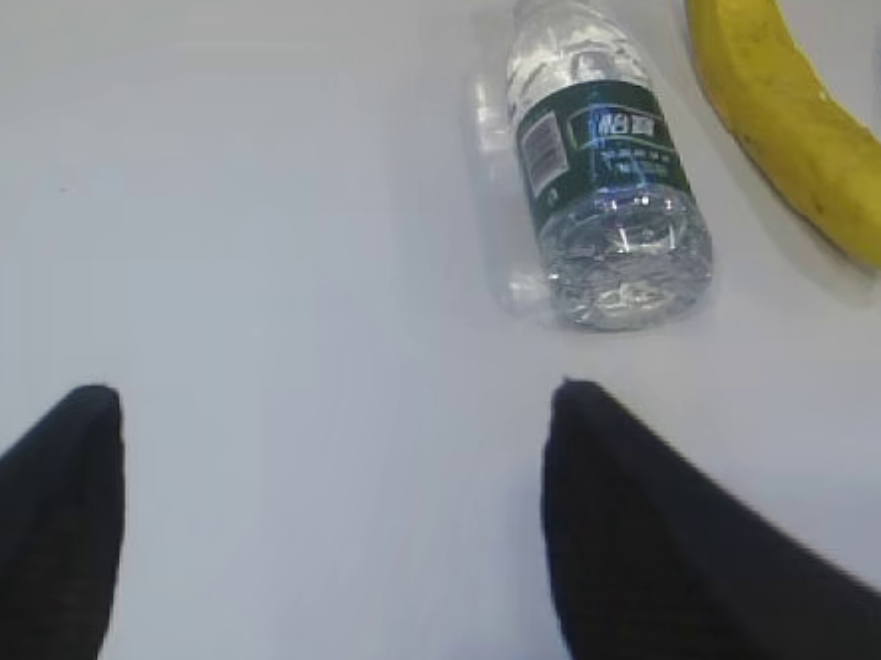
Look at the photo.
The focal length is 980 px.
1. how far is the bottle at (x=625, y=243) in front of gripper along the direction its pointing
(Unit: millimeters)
I'd say 216 millimeters.
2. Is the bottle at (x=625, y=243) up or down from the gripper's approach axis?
Move down.
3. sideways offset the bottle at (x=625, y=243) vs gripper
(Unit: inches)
4.2 inches to the right, approximately.
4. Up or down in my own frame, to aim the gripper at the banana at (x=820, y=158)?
Move down.
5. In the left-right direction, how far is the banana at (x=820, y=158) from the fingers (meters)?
0.195 meters to the right or so.
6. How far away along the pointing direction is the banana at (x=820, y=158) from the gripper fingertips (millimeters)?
Around 269 millimeters forward.
